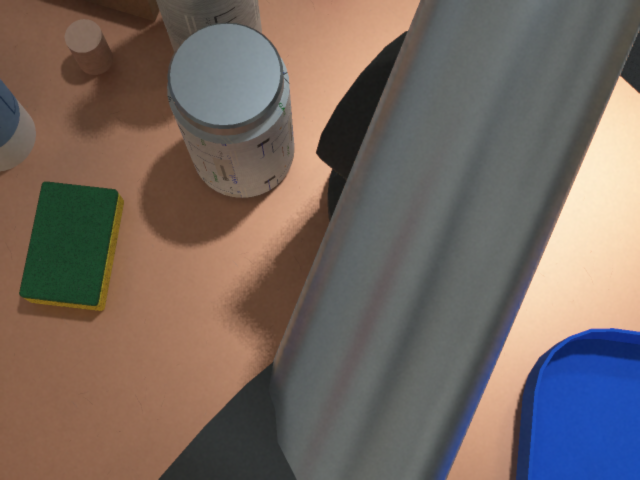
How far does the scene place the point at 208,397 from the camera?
666mm

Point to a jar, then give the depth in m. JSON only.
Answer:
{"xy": [233, 108], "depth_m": 0.571}

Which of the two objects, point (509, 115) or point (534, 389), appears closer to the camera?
point (509, 115)

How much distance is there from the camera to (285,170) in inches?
27.30

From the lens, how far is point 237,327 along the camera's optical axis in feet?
2.228

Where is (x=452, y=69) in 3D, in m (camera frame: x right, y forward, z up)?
(0.046, 0.312, 0.060)

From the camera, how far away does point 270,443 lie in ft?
1.068

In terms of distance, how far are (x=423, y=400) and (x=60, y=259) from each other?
16.55 inches

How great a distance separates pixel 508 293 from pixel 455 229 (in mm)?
34

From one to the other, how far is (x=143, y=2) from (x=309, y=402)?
48.8 cm

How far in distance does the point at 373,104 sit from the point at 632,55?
1.082 meters

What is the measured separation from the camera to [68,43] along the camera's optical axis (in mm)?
696

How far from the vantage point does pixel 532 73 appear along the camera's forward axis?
304 mm

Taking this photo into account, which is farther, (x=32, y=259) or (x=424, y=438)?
(x=32, y=259)

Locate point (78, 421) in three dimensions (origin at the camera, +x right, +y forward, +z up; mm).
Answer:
(-180, 661, -135)

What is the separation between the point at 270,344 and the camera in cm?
67.6

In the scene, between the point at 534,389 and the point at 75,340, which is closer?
the point at 534,389

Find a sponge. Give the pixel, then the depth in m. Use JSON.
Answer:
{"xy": [72, 246], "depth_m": 0.668}

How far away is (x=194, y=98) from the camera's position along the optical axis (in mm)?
573
